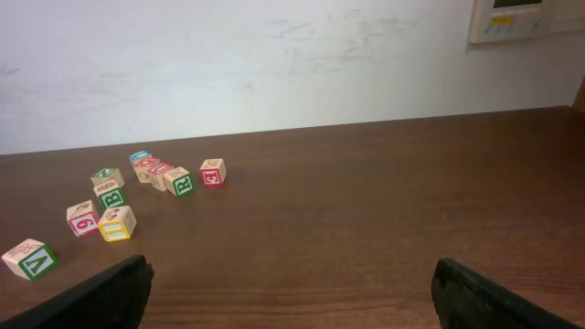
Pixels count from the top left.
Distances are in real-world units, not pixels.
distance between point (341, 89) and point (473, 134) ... 25.5 cm
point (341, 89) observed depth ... 58.5 cm
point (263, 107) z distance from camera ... 60.3 cm
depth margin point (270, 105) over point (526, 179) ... 19.9 cm
